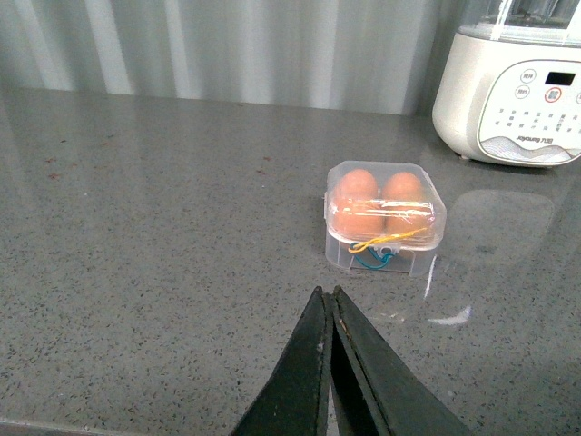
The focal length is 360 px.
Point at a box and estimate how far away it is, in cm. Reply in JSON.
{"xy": [384, 206], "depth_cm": 30.1}
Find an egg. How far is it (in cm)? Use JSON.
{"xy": [358, 220], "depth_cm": 29.6}
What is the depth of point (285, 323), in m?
0.26
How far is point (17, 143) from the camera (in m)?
0.52
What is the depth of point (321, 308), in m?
0.09
